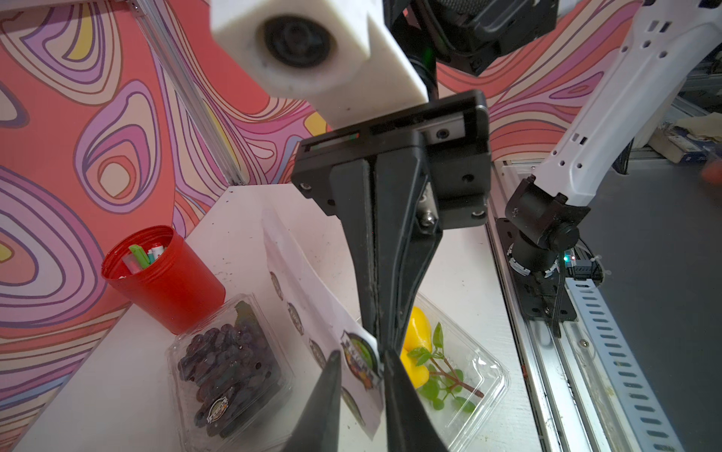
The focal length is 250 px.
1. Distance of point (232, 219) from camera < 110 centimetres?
yes
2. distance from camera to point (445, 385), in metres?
0.313 metres
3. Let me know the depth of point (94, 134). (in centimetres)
49.5 centimetres
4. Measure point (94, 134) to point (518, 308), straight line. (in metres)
0.826 metres
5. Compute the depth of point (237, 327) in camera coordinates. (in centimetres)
37.3 centimetres
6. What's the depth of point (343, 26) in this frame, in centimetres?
6.6 centimetres
